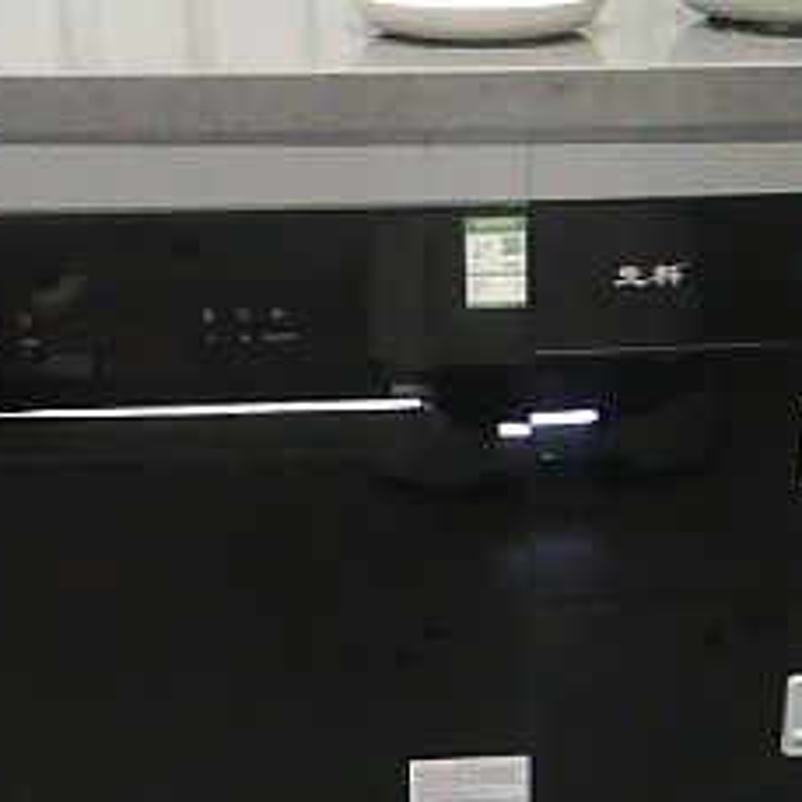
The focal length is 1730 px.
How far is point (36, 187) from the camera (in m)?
1.166
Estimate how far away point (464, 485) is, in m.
1.292
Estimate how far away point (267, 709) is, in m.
1.366
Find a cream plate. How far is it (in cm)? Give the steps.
Location: (537, 12)
Opposite edges: (358, 7), (600, 7)
Apparent size = 600 − 358 = 242 px
True size ≈ 17.3 cm
Distance = focal length × true size / apparent size = 1730 × 17.3 / 242 = 123.7 cm
